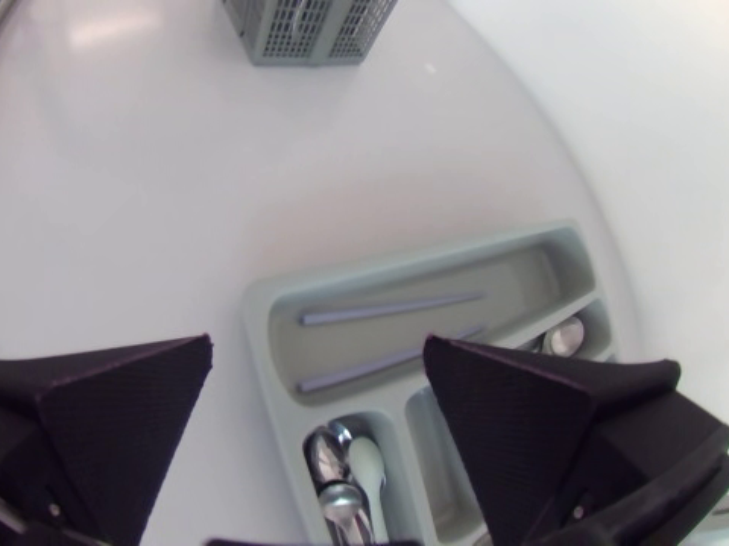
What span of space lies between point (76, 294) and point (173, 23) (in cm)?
33.7

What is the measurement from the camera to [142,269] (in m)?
0.199

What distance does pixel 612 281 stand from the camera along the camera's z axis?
18.16 inches

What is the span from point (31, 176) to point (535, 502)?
347 mm

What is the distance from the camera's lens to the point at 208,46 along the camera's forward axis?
11.42 inches

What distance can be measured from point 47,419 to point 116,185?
241 mm

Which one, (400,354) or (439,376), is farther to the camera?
(400,354)

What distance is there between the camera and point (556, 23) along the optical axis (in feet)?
1.503

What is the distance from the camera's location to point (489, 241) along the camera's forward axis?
10.57 inches

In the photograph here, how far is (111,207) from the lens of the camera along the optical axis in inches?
7.91

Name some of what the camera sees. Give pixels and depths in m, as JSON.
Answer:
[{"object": "tray", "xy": [268, 305], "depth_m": 0.198}, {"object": "basket", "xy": [307, 23], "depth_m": 0.271}]

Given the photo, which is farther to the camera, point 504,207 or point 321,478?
point 504,207

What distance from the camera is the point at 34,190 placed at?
17.2 cm

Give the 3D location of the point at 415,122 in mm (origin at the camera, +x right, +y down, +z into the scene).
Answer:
(62, -171, 367)

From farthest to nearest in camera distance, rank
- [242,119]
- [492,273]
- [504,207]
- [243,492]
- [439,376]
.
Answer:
[504,207]
[492,273]
[242,119]
[243,492]
[439,376]

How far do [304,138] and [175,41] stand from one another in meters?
0.202

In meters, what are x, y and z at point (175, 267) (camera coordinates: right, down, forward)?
(-0.128, -0.003, 0.210)

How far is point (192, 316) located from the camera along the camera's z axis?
205mm
